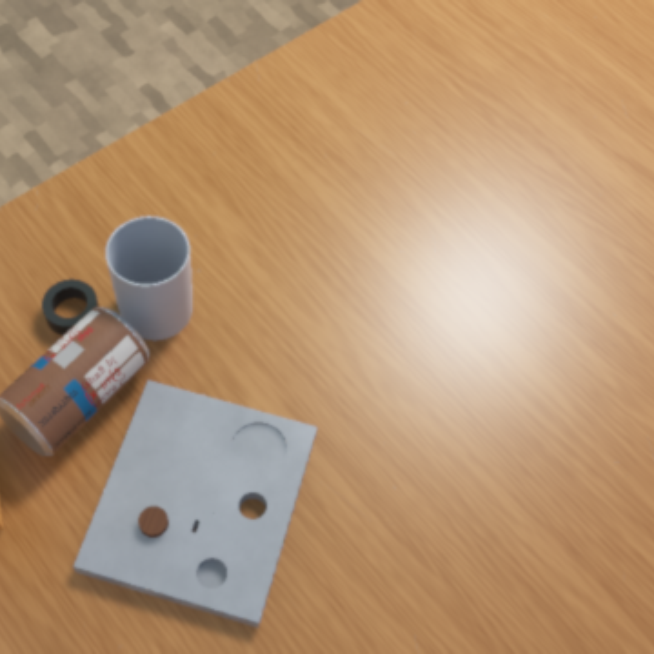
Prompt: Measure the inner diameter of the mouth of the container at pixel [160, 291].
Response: 3in.

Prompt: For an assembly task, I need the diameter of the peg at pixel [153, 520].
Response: 1in.

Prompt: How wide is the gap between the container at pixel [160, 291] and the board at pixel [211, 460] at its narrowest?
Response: 2in.

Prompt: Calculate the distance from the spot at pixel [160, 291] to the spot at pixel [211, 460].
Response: 6in.

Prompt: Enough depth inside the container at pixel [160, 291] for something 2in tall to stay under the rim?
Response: Yep.

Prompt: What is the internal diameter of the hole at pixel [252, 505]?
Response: 1in.

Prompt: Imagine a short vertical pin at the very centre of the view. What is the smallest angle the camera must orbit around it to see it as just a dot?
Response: 30°.

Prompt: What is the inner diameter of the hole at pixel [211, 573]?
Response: 1in.

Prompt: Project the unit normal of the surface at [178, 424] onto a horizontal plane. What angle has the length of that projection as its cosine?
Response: 90°.

